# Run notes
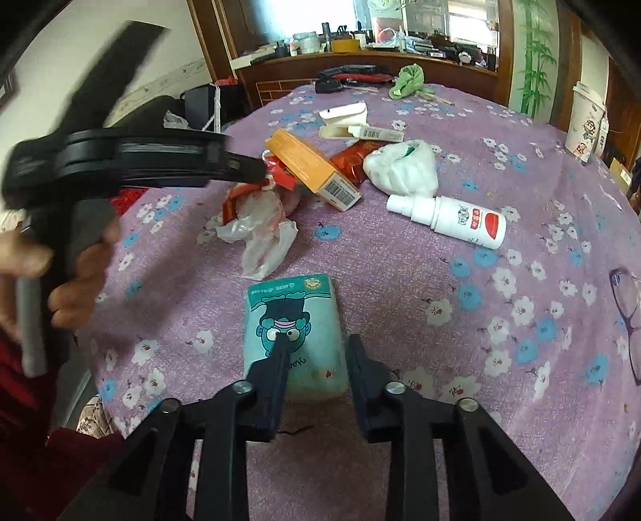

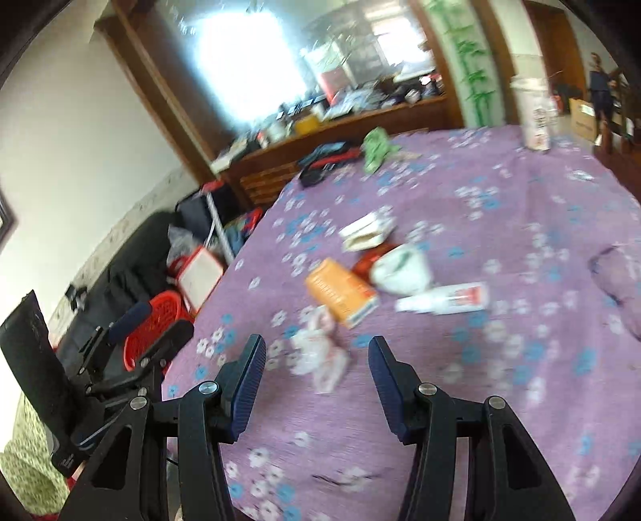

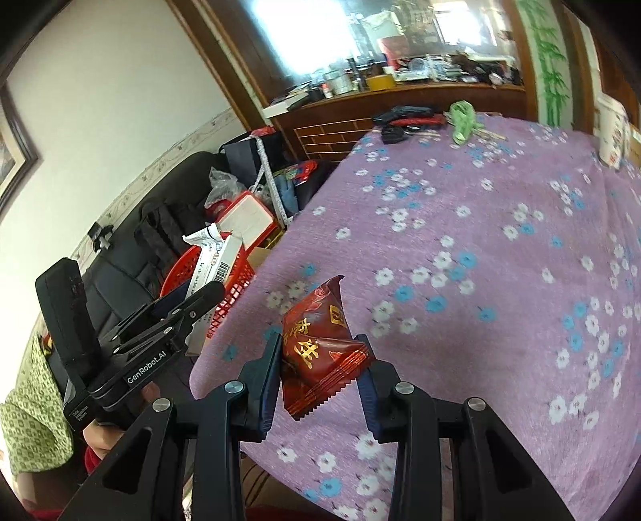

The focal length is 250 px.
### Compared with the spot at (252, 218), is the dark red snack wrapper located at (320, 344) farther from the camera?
No.

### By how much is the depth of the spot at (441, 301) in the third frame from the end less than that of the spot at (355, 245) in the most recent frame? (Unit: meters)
0.203

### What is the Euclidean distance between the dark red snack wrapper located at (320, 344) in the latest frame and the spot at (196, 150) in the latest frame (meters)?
1.660

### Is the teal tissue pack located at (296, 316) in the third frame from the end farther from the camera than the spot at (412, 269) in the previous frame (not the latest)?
No.

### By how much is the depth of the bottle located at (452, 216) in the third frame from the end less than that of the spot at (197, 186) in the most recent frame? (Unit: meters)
0.979

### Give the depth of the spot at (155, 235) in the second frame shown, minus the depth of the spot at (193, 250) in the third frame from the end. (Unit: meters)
0.965

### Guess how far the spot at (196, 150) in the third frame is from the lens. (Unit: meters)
1.304

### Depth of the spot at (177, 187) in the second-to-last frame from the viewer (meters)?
1.494

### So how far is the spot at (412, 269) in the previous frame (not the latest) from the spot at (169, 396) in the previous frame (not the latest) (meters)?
0.414

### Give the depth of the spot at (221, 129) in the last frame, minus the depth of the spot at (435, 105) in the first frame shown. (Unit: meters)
1.005

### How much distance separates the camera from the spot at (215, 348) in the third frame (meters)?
0.324

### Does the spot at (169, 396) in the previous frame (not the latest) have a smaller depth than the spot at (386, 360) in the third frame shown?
No.

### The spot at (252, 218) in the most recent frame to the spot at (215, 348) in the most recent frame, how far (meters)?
0.713

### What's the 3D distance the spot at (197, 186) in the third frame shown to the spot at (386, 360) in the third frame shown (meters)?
1.277

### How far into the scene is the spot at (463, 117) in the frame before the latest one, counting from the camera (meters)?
0.621

